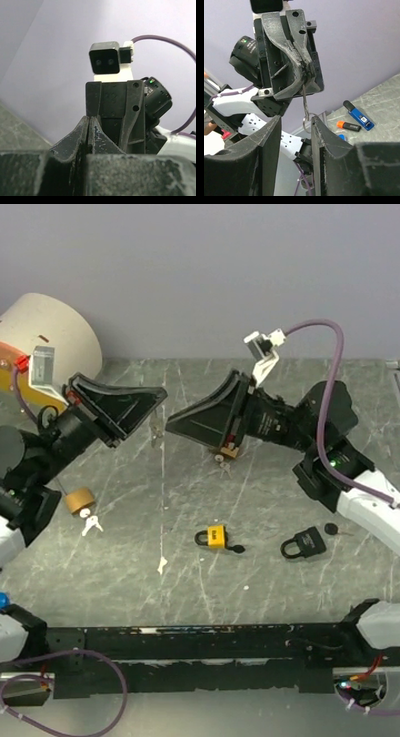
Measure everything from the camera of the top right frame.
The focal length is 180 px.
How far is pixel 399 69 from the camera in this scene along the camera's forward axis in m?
0.728

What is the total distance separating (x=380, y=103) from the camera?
0.669 m

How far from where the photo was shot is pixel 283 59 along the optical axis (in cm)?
20.1

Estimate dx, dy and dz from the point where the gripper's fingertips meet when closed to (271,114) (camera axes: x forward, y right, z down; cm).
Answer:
(20.7, -5.7, 1.4)

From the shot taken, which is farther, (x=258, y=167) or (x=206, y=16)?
(x=206, y=16)

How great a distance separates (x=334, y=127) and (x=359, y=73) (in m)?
0.250

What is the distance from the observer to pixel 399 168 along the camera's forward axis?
3.1 cm

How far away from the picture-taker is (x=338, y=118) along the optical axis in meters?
0.766

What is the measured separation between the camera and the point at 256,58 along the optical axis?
0.924 feet

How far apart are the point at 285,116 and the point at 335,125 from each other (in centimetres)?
25.2

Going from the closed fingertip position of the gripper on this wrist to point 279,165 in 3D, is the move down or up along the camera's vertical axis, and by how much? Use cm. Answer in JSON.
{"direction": "down", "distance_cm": 28.9}

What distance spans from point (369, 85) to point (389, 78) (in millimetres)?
87

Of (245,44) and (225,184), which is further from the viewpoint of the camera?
(245,44)

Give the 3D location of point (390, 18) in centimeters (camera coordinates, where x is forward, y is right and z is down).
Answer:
(62.3, 31.6, -28.3)

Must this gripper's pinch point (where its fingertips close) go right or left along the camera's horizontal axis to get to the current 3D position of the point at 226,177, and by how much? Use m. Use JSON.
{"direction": "left", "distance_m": 0.017}

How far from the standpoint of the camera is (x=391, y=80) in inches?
28.01

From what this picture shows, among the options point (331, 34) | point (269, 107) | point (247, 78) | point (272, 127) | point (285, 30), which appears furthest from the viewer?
point (331, 34)

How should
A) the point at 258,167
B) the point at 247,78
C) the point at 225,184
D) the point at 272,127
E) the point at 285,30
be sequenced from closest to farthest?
the point at 225,184, the point at 258,167, the point at 272,127, the point at 285,30, the point at 247,78

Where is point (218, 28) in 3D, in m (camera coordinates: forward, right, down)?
(0.681, -0.324, -0.267)

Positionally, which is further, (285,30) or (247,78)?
(247,78)

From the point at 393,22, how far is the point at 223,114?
0.645m

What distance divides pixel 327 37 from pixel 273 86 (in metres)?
0.522

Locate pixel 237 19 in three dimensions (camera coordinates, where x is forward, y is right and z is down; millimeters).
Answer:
(657, -240, -293)

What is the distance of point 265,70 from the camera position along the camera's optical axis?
0.734 ft

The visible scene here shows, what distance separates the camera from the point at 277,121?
0.129m

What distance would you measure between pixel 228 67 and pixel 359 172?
0.816 m

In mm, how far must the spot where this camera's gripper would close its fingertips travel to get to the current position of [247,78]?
199
